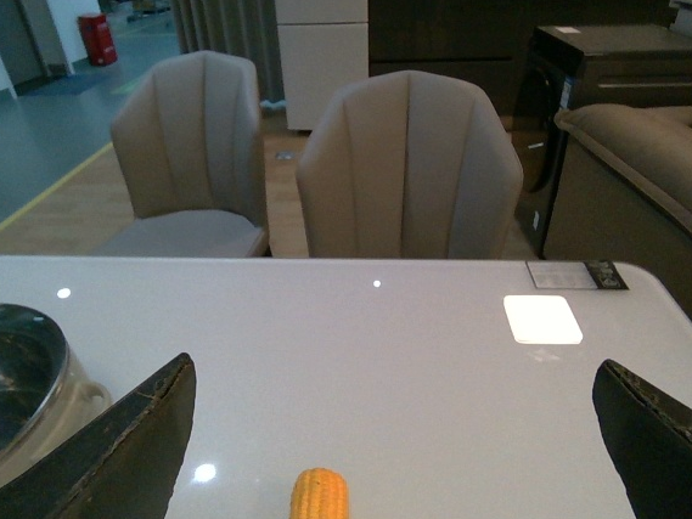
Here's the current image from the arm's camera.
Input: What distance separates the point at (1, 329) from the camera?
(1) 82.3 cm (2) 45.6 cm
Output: 2
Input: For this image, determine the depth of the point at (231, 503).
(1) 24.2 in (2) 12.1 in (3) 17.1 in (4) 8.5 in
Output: 3
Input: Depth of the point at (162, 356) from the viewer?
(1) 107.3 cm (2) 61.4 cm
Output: 2
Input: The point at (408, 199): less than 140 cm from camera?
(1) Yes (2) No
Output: 1
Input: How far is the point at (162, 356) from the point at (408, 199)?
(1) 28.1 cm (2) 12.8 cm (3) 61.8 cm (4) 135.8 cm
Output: 3
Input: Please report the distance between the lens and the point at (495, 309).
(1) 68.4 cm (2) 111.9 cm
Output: 1
